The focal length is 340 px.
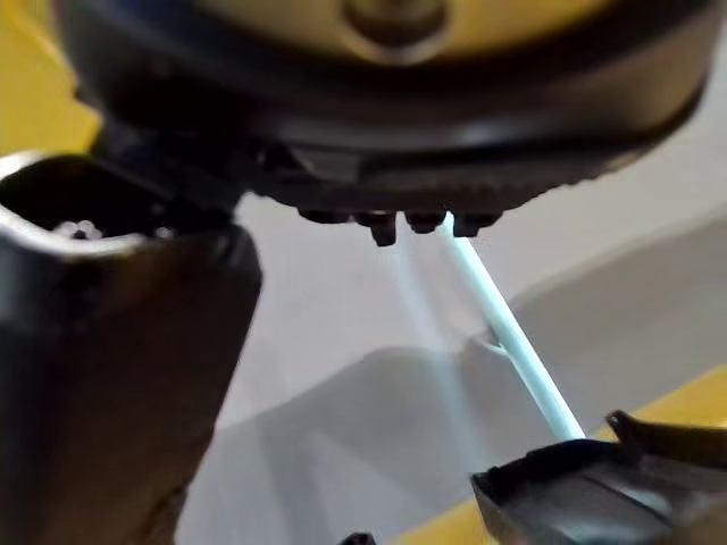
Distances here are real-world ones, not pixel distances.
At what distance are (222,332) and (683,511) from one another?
0.528ft

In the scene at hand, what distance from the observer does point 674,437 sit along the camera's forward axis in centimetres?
9.4

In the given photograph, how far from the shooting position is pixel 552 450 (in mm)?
112

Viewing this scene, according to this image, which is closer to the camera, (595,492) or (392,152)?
(392,152)

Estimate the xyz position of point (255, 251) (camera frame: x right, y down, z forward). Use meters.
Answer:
(-0.020, -0.005, 0.060)

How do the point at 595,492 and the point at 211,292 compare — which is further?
the point at 595,492

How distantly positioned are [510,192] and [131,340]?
0.199 ft

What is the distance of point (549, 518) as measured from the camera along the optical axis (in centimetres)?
9.6

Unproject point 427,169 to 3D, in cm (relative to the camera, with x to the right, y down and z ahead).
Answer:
(0.8, -1.6, 5.1)

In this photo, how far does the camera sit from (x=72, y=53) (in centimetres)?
4.4

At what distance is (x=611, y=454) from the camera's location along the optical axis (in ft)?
0.335

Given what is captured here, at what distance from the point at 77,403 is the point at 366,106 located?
2.04 inches

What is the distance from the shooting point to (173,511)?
0.066m

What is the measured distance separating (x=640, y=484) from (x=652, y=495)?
1.8cm

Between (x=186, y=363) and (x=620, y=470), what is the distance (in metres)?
0.117

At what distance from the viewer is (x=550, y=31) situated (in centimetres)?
4.2

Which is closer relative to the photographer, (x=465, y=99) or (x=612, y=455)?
(x=465, y=99)

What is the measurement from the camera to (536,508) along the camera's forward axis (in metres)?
0.100

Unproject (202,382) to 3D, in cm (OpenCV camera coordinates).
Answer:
(-2.7, 1.7, 5.6)

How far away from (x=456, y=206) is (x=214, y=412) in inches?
2.23

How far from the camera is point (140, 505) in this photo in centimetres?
5.7
